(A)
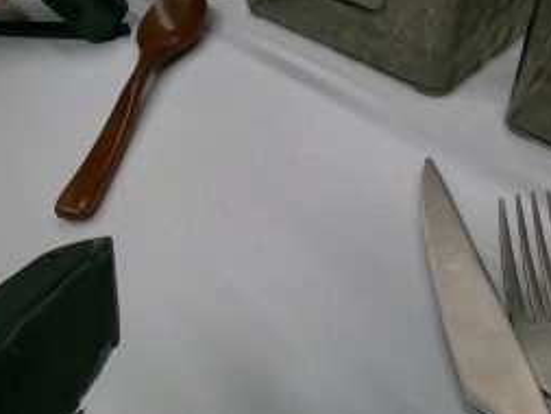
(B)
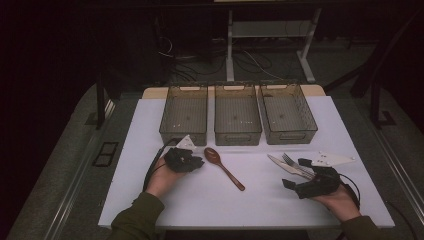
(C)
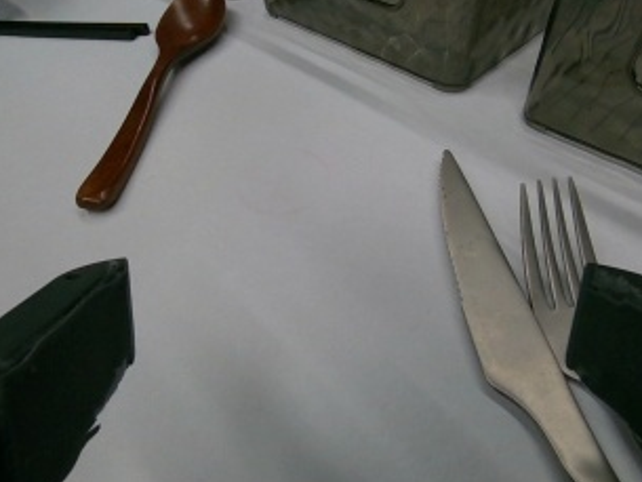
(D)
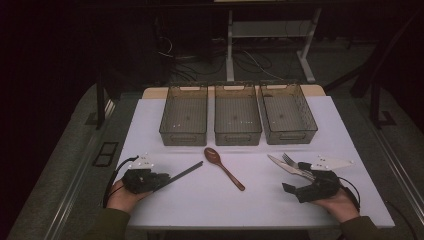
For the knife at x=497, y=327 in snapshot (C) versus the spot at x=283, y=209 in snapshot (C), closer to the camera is the knife at x=497, y=327 in snapshot (C).
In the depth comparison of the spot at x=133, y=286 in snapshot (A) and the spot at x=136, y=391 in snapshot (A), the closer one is the spot at x=136, y=391 in snapshot (A).
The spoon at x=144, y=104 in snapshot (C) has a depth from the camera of 9 in.
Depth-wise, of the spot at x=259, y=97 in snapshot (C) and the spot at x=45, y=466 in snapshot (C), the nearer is the spot at x=45, y=466 in snapshot (C).
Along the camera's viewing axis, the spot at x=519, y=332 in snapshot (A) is 6 in out.
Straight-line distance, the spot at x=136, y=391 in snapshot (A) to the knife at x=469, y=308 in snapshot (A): 4 in.
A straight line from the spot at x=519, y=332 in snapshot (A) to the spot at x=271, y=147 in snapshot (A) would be 5 in long.
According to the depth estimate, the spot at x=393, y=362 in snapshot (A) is 6 in from the camera.
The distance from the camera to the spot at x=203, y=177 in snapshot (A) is 8 in.
